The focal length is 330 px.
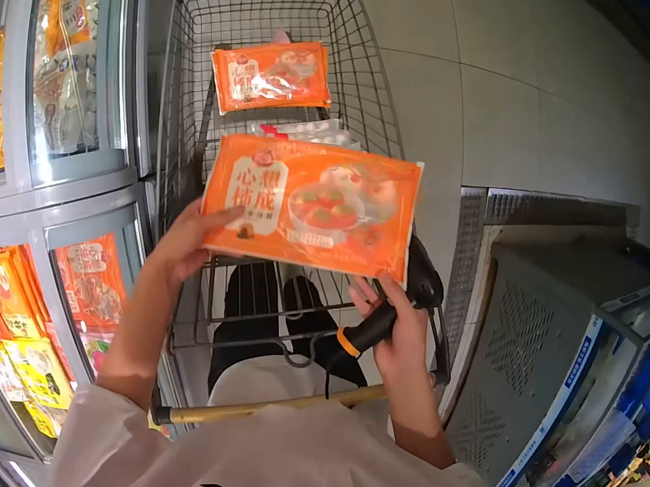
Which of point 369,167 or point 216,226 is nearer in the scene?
point 216,226

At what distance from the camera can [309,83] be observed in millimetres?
741

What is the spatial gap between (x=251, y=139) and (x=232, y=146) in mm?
28

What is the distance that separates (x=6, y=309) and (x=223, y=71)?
2.883ft

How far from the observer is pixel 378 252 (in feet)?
1.281

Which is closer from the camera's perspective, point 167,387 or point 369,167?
point 369,167

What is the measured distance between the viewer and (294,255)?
383mm

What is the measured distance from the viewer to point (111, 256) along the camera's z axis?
2.055ft

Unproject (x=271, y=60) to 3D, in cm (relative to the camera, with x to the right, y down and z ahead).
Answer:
(-11.3, -45.0, 70.2)

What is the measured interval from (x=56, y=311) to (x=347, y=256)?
0.486 meters

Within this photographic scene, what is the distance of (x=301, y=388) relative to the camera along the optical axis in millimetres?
534

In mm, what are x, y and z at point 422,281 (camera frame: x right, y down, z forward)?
(117, 44, 375)

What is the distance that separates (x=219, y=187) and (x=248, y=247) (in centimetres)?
8.7

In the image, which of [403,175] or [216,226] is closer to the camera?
[216,226]

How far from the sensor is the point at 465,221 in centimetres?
157.8

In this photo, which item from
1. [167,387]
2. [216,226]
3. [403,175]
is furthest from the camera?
[167,387]

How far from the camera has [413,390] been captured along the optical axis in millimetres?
354

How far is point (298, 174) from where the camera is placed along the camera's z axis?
40.5 centimetres

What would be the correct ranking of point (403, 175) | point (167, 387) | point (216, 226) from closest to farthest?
point (216, 226) < point (403, 175) < point (167, 387)

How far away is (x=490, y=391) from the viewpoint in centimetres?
161.8

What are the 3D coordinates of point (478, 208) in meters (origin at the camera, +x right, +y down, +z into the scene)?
(0.815, -0.193, 1.592)

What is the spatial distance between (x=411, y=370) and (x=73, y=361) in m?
0.592

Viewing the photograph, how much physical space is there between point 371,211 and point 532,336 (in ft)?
4.735
